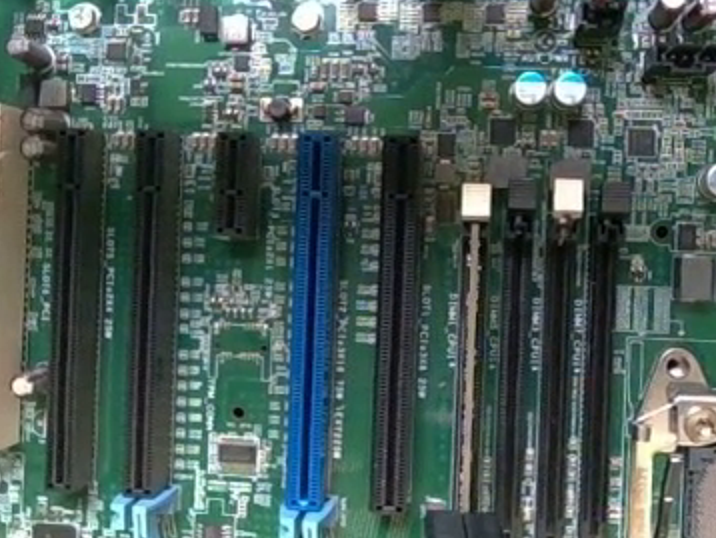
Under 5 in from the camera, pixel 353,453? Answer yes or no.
no

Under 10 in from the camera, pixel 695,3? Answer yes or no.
yes

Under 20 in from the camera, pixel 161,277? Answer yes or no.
yes

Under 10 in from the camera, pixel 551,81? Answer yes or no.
yes

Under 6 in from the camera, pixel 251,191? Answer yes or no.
no

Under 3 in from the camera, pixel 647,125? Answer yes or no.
no

